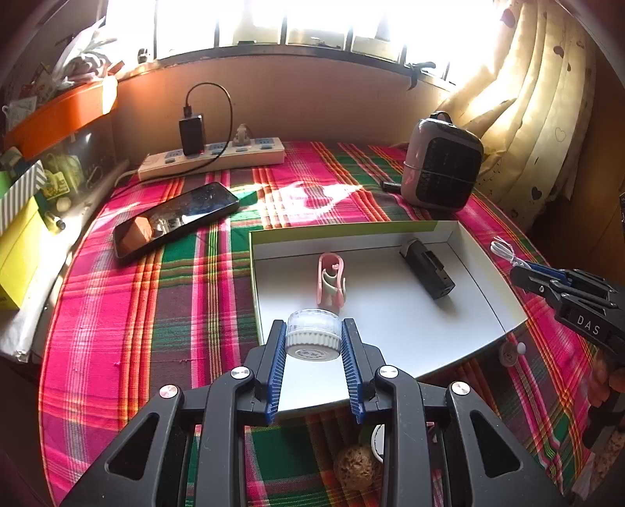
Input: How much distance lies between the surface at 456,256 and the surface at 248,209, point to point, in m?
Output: 0.261 meters
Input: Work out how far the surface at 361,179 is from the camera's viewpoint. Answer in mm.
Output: 368 millimeters
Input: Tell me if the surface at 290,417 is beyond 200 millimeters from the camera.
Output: no
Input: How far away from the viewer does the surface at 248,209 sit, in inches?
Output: 11.0 inches
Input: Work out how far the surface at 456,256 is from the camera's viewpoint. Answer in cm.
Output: 26.0 centimeters
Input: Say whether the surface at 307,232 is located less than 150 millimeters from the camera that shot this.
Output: no
